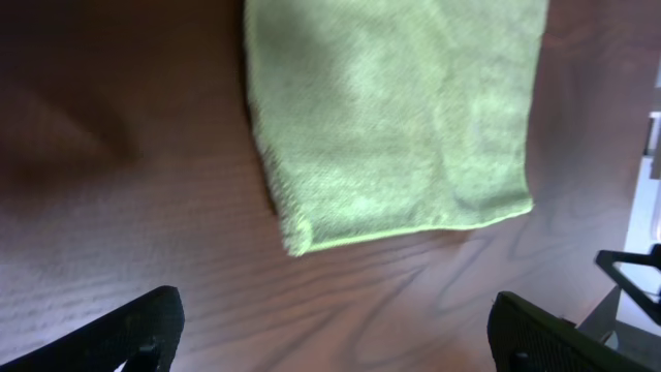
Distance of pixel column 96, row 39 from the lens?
Approximately 116 millimetres.

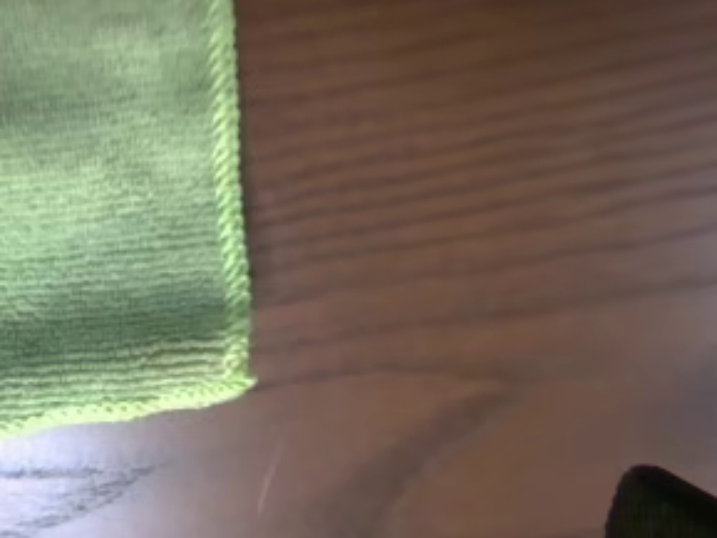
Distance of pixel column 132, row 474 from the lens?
Approximately 178 millimetres.

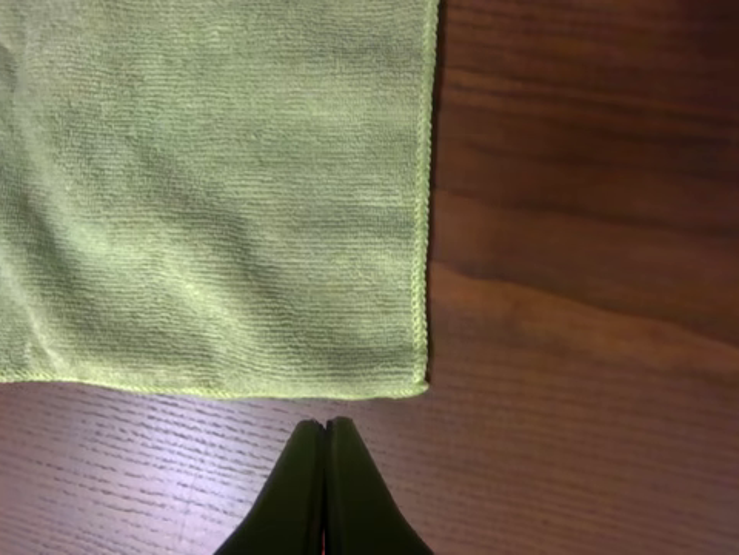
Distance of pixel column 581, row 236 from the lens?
Approximately 176 millimetres.

